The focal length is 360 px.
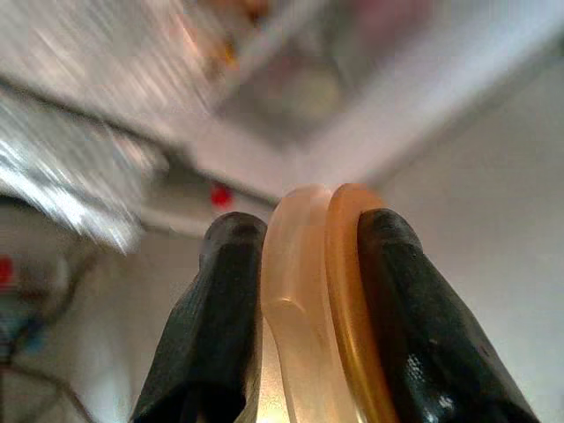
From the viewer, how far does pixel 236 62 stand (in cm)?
48.4

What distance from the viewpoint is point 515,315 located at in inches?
22.50

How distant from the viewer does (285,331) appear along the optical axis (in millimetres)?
73

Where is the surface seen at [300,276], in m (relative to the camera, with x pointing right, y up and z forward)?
(0.003, -0.013, 0.074)

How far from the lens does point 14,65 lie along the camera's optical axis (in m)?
0.227

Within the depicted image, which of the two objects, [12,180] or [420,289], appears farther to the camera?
[12,180]

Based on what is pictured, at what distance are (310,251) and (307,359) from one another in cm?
2.2

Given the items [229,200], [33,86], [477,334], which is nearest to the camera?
[477,334]

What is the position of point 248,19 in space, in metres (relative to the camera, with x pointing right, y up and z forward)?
(-0.047, 0.240, 0.448)

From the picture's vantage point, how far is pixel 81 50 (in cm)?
24.7

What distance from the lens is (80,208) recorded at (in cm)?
26.0

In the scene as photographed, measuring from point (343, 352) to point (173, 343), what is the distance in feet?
0.099

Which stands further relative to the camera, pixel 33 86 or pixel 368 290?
pixel 33 86

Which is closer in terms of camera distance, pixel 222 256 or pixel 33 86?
pixel 222 256

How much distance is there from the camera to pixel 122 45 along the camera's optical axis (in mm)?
262

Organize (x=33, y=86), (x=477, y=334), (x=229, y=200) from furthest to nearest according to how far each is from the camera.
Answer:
(x=229, y=200) > (x=33, y=86) > (x=477, y=334)

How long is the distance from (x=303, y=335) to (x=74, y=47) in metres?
0.266

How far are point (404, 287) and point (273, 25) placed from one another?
0.469 metres

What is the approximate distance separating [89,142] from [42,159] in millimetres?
31

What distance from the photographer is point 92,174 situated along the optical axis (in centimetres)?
25.7

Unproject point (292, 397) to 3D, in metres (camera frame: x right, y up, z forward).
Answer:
(0.001, -0.038, 0.073)

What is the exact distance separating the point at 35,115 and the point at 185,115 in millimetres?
107

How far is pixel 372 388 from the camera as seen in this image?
0.061 m
